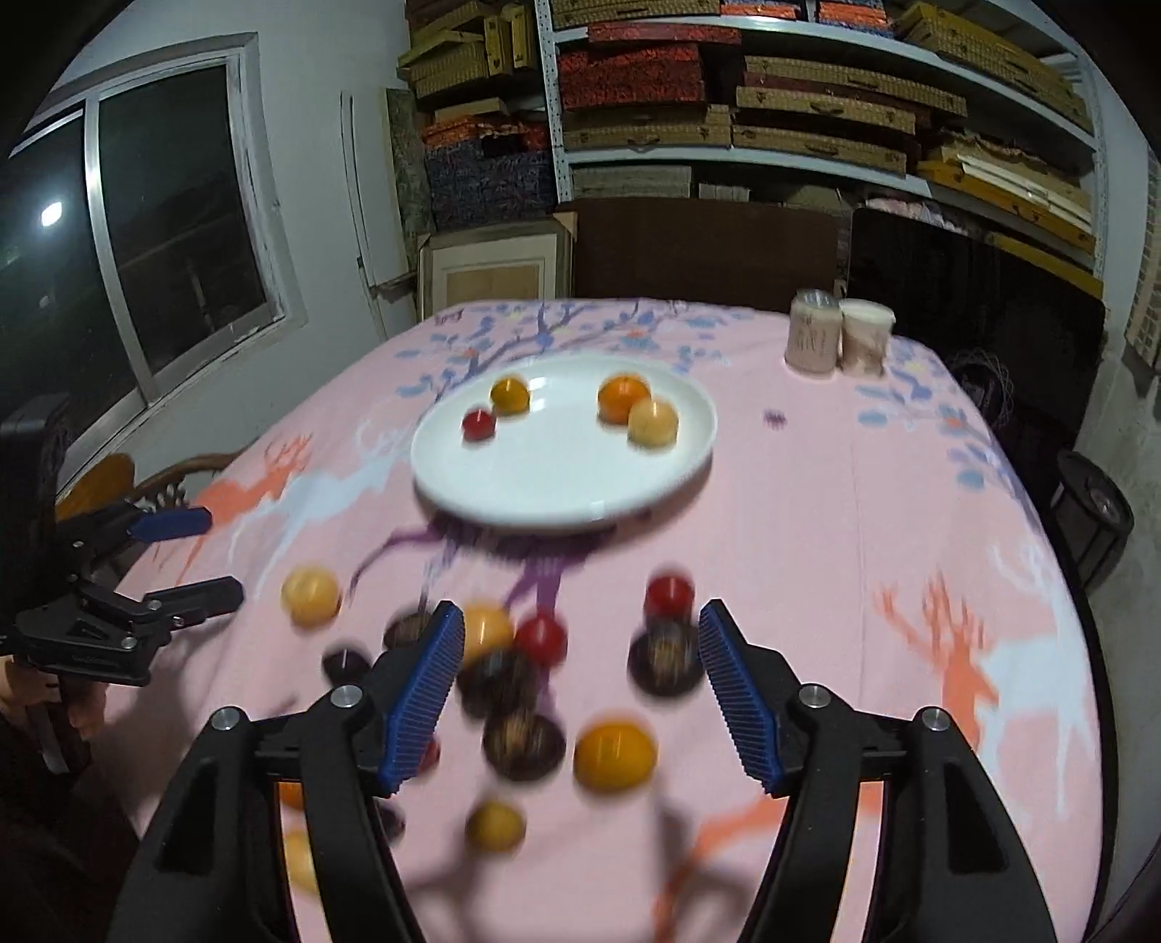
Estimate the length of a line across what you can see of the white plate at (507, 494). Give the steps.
Physical span ≈ 24.8 cm
Edges: (410, 450), (717, 435)
Span in the image = √((717 - 410)² + (450 - 435)²) = 307 px
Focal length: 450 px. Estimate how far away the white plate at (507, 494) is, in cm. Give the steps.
Depth = focal length × physical span / span in the image = 450 × 24.8 / 307 = 36.4 cm
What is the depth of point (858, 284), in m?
0.98
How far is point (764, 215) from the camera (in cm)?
105.6
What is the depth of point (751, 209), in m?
1.06
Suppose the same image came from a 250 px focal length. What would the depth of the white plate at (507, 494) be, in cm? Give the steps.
Depth = focal length × physical span / span in the image = 250 × 24.8 / 307 = 20.2 cm
